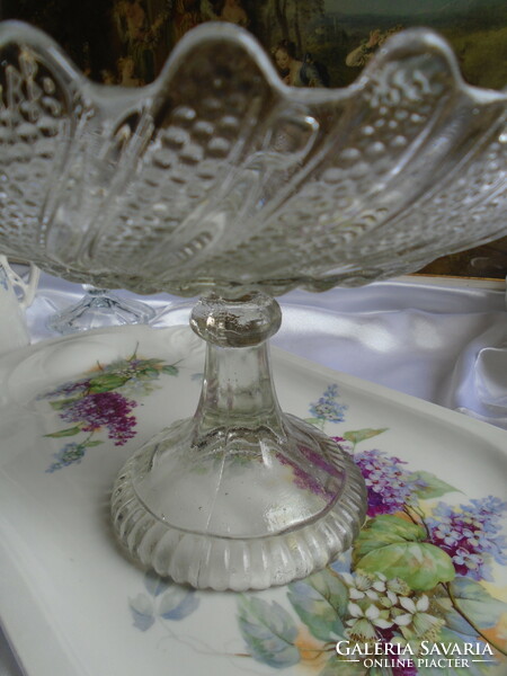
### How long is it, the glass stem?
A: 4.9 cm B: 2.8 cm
A

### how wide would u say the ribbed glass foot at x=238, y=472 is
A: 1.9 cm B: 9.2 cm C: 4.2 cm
B

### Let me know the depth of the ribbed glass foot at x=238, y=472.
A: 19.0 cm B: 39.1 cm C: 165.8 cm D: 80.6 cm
B

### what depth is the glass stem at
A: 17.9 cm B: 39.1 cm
B

